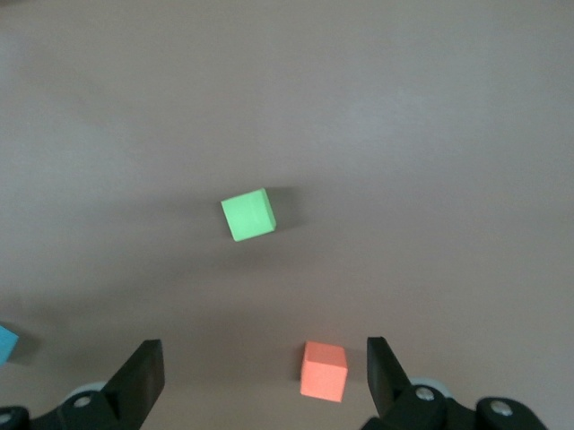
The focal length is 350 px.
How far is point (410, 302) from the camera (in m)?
0.56
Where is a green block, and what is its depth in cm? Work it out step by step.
Position in the image: (247, 210)
Edges: (227, 222), (271, 208)
Span in the image = √((271 - 227)² + (222 - 208)²) = 46 px
True span ≈ 6.5 cm
Depth = focal length · true span / span in the image = 350 · 6.5 / 46 = 49.5 cm
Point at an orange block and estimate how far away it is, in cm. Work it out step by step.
Position in the image: (324, 372)
Edges: (319, 397), (328, 345)
Span in the image = √((328 - 319)² + (397 - 345)²) = 53 px
True span ≈ 8.1 cm
Depth = focal length · true span / span in the image = 350 · 8.1 / 53 = 53.5 cm
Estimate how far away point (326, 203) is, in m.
0.53
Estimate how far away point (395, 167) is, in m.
0.51
